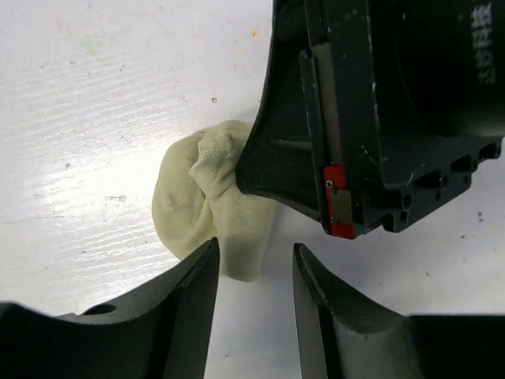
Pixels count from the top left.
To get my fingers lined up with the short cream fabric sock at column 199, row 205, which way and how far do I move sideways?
Estimate: 3.0 centimeters left.
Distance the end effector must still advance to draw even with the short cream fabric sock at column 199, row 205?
3.0 centimeters along the approach axis.
